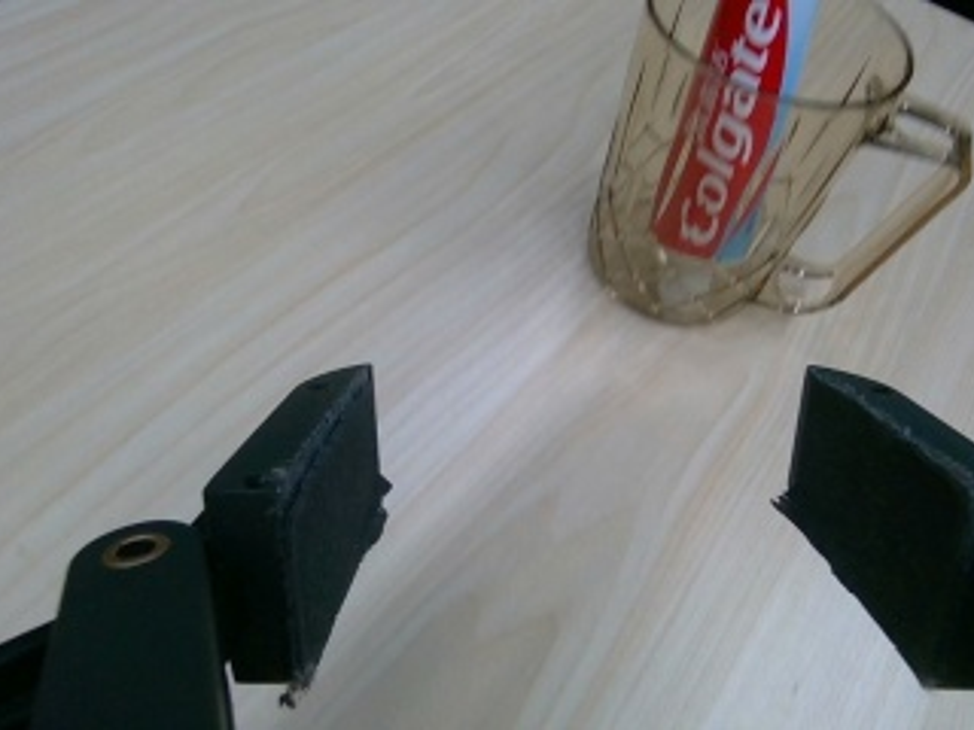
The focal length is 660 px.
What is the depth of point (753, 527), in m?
0.211
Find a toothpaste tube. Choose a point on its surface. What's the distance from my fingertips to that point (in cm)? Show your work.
Where the fingertips would meet: at (586, 409), depth ≈ 11.4 cm
Toothpaste tube: at (741, 41), depth ≈ 18.5 cm
Forward = object depth - fingertip depth = 18.5 - 11.4 = 7.1 cm
Right of the fingertips ≈ 5.0 cm
Down from the fingertips ≈ -9.9 cm
Straight-line distance = sqrt(forward^2 + right^2 + down^2) = sqrt(7.1^2 + 5.0^2 + (-9.9)^2) = 13.2 cm
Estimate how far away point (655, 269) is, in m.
0.235
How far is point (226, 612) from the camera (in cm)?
6.8
